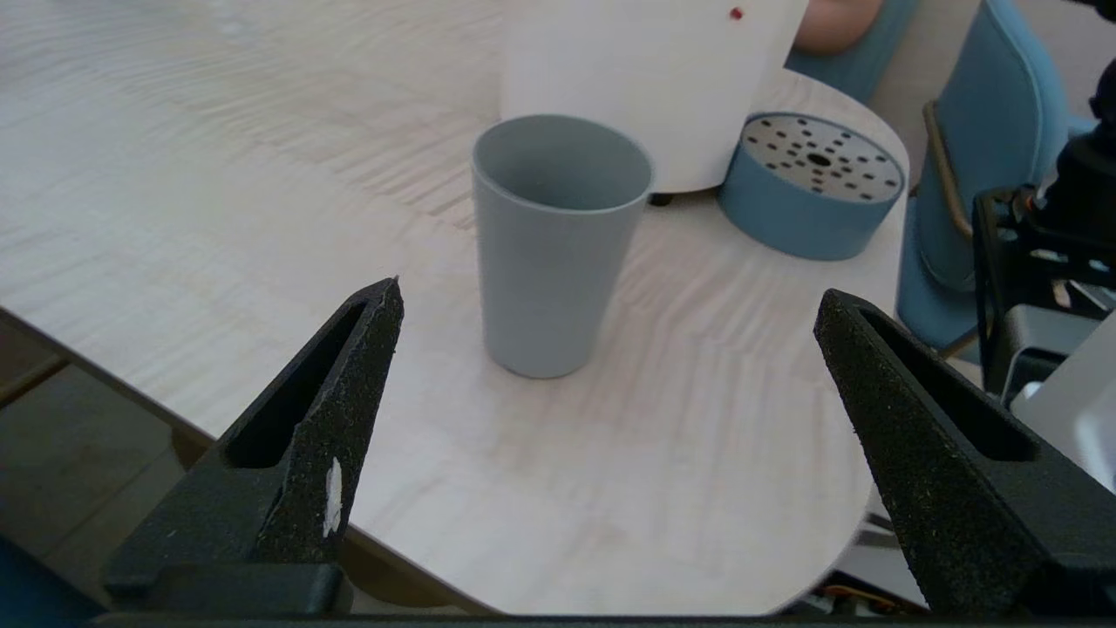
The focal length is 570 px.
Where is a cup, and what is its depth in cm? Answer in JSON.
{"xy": [554, 244], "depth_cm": 23.3}
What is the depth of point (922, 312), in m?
0.975
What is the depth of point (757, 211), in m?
0.400
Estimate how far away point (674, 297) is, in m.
0.361
